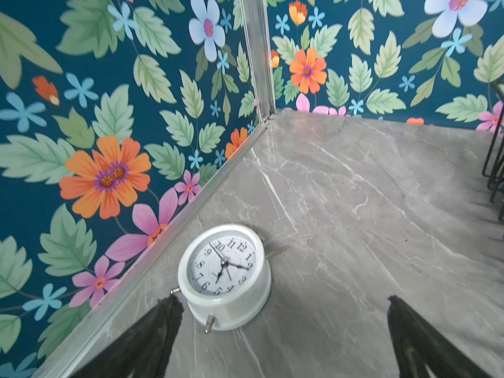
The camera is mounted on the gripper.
How far do the arm's fingertips sit from the white clock at (224, 276) (m)? Just the number. -> 0.120
